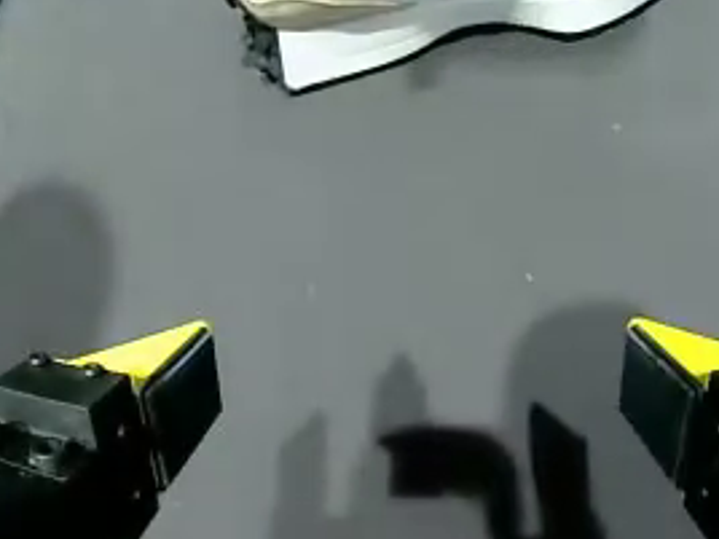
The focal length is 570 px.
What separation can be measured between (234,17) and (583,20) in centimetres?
21.1

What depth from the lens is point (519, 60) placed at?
0.274 m

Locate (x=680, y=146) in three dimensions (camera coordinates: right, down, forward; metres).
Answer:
(0.156, -0.054, 0.242)

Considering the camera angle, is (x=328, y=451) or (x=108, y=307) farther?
(x=108, y=307)

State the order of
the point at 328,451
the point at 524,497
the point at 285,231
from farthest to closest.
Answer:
the point at 285,231
the point at 328,451
the point at 524,497

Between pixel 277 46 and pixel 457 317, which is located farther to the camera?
pixel 277 46

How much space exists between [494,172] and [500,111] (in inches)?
1.35

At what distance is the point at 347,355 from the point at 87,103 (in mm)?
236

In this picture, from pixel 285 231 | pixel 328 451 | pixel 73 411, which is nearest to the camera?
pixel 73 411

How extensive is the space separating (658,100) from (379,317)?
0.575ft

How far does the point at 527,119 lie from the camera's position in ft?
0.865

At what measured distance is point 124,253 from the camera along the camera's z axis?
29.4 cm

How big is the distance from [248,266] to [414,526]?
0.470ft

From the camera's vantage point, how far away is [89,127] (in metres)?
0.325

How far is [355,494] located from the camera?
0.774 ft

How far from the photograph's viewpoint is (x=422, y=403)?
0.789ft

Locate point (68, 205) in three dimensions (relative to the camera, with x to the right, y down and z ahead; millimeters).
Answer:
(-176, -30, 312)

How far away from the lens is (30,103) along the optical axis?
1.137 ft

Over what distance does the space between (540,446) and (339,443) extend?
0.085m

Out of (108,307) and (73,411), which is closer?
(73,411)

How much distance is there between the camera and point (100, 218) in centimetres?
30.3

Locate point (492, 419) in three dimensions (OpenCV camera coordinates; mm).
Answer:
(54, 66, 232)

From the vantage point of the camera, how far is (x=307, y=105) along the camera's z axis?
29.4cm
